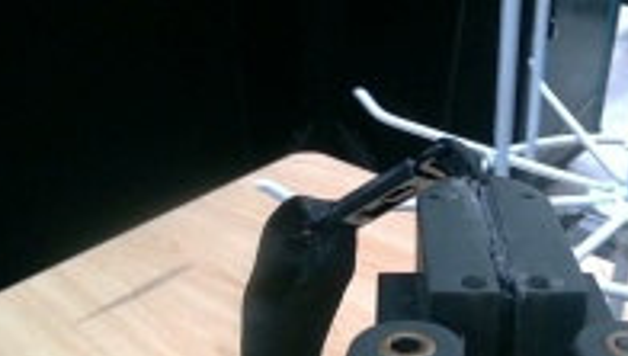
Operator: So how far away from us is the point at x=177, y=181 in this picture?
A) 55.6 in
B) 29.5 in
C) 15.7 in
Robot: A
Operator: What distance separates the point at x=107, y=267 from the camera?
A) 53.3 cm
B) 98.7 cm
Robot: A
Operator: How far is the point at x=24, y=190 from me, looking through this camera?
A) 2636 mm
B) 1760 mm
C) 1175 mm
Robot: C
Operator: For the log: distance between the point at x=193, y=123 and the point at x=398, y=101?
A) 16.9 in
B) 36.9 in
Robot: A
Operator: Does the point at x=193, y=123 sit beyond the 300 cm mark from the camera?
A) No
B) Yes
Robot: A
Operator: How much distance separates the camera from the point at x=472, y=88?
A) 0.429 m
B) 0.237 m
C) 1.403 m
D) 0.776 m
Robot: C
